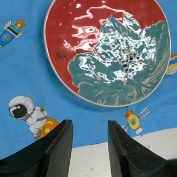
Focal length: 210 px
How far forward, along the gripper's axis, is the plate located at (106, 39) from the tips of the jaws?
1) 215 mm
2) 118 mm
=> 1
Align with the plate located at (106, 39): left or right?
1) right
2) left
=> 1
